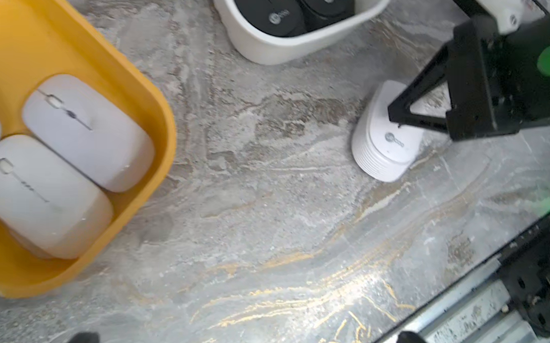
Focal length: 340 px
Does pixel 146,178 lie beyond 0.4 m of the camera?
no
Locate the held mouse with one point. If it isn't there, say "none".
none
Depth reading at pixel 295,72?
0.344 m
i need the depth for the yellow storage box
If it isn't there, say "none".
0.240 m
